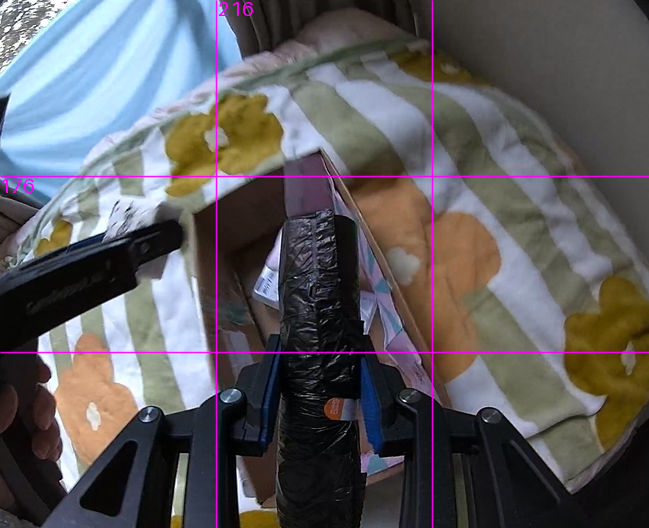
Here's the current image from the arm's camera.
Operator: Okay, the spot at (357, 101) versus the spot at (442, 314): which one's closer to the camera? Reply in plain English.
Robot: Of the spot at (357, 101) and the spot at (442, 314), the camera is closer to the spot at (442, 314).
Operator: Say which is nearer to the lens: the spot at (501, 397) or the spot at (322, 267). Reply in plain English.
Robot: In the depth comparison of the spot at (501, 397) and the spot at (322, 267), the closer one is the spot at (322, 267).
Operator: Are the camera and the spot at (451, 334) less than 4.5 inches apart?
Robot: nope
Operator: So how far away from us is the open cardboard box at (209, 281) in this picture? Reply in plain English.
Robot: The open cardboard box at (209, 281) sits 10.5 inches from the camera.
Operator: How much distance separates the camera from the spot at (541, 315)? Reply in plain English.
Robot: By my estimate, the spot at (541, 315) is 9.5 inches from the camera.
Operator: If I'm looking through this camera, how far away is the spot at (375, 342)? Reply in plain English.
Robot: The camera's distance to the spot at (375, 342) comes out to 11.0 inches.
